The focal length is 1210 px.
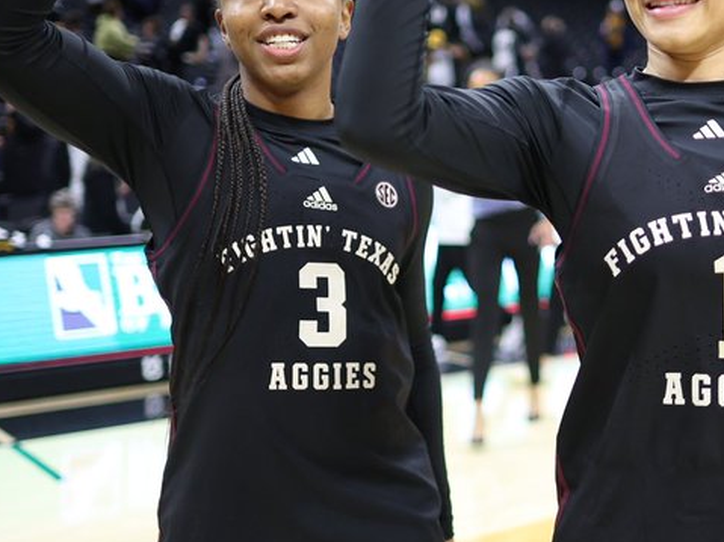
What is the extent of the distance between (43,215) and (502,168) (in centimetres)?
1036

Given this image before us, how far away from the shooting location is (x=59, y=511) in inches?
218

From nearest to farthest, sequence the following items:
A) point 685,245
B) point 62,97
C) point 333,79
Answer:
point 685,245
point 62,97
point 333,79

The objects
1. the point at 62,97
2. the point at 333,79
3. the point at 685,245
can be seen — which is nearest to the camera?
the point at 685,245

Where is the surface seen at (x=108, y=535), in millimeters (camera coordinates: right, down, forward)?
(-1014, 1070, 5170)

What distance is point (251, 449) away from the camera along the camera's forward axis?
201cm

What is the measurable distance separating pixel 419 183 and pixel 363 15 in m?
0.89

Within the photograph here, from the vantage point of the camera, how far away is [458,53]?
1436cm

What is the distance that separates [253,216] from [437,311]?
20.3 ft

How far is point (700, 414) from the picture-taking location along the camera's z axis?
1497 mm

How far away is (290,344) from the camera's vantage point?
2041 millimetres

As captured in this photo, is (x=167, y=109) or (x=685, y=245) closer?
(x=685, y=245)

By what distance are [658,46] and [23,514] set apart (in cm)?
454

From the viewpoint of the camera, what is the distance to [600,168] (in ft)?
5.14

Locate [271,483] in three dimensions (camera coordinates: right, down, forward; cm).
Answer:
(-14, 34, 201)

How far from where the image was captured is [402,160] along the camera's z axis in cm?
144

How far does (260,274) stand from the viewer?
206 centimetres

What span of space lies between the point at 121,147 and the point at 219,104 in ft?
0.65

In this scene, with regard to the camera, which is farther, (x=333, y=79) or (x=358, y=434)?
(x=333, y=79)

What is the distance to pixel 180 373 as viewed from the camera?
6.95ft

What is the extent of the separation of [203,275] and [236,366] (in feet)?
0.54

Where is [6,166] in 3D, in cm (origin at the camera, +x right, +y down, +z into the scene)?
(-302, -91, 1090)
